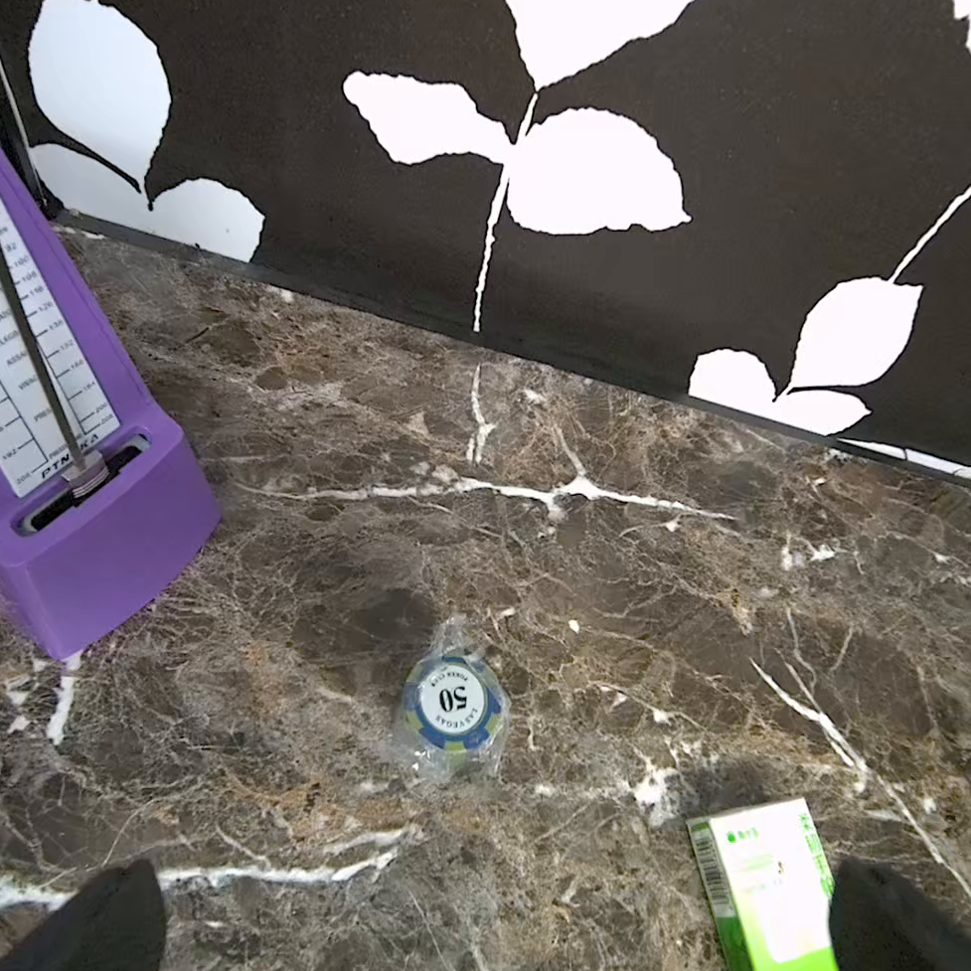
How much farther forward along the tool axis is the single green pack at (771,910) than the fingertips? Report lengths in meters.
0.118 m
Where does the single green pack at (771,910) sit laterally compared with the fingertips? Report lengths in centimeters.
right by 11.0 cm
